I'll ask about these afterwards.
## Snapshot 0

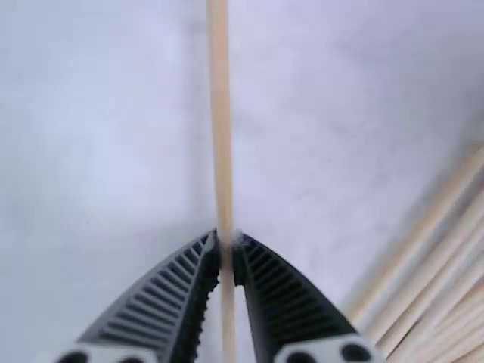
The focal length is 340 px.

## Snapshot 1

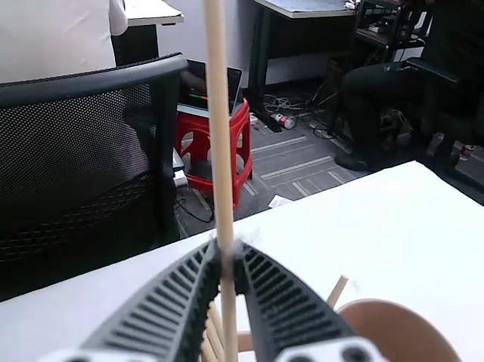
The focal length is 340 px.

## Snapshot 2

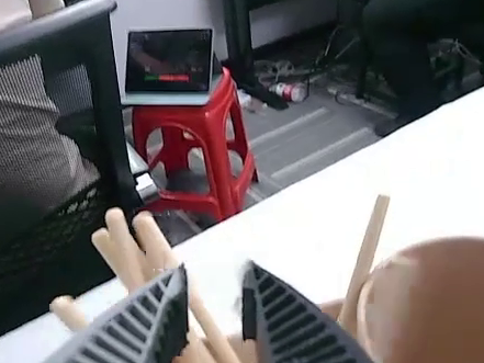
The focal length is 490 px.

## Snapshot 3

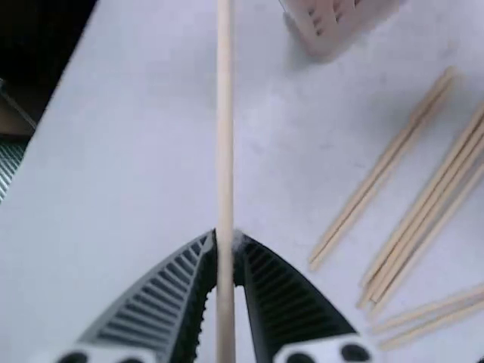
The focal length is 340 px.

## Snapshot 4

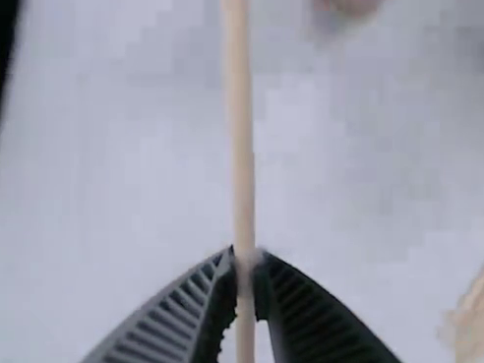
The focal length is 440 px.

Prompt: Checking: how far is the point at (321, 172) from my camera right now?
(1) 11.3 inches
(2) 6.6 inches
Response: (1) 11.3 inches

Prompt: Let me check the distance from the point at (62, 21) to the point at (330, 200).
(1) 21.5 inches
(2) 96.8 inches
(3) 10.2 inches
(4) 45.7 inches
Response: (3) 10.2 inches

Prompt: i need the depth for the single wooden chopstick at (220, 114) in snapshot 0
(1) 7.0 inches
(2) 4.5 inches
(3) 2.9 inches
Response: (2) 4.5 inches

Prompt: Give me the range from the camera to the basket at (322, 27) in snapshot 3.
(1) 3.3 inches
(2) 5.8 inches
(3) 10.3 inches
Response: (3) 10.3 inches

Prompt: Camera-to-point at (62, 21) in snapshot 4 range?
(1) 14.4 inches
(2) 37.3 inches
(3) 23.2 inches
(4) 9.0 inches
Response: (1) 14.4 inches

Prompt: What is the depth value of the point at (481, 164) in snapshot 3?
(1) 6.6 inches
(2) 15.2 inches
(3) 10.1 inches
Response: (3) 10.1 inches

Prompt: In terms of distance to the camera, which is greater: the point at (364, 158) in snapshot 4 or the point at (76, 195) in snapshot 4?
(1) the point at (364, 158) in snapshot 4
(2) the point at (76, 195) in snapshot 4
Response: (2) the point at (76, 195) in snapshot 4

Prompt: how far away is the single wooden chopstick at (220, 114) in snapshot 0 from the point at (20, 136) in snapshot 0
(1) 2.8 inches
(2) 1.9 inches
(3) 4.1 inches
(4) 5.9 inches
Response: (1) 2.8 inches

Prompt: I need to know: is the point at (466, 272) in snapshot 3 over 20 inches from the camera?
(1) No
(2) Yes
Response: (1) No

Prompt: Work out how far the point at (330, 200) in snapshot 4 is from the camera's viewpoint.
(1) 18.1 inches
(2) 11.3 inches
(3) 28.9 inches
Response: (2) 11.3 inches

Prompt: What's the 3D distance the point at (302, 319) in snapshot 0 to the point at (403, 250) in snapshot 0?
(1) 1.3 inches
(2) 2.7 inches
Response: (2) 2.7 inches

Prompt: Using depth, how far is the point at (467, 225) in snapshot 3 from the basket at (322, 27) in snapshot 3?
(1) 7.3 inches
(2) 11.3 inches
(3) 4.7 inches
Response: (1) 7.3 inches

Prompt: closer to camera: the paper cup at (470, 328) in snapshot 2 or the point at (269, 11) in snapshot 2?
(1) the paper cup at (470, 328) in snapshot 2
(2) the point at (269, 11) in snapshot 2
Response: (1) the paper cup at (470, 328) in snapshot 2

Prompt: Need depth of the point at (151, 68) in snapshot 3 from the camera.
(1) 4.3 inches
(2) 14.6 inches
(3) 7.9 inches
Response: (2) 14.6 inches

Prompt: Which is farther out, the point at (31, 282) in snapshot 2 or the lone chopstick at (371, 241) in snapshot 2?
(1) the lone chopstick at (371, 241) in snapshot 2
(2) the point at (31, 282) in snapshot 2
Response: (2) the point at (31, 282) in snapshot 2

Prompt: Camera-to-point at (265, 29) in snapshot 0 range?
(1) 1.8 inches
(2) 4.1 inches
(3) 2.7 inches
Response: (2) 4.1 inches

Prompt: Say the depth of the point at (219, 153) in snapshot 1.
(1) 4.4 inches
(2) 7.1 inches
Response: (1) 4.4 inches

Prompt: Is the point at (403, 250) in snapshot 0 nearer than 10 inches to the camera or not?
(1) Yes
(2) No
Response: (1) Yes

